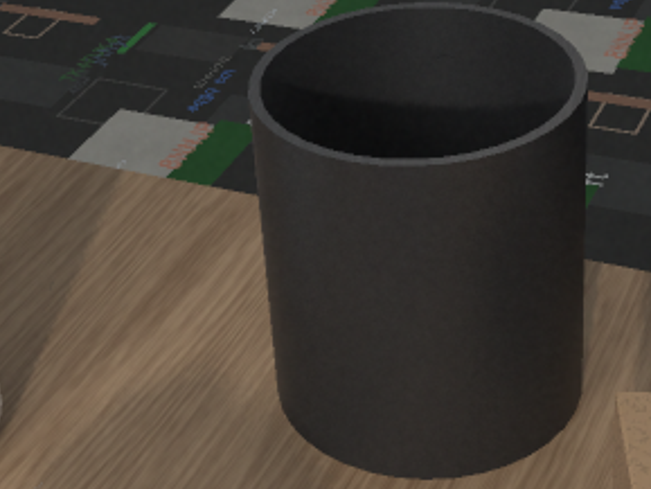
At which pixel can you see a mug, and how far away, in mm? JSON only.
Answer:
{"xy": [424, 253], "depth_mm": 413}

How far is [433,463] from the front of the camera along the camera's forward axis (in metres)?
0.45

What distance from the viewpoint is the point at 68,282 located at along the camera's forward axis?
1.767 feet

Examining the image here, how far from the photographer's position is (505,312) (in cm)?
42.8

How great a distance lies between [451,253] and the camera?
41.4 centimetres
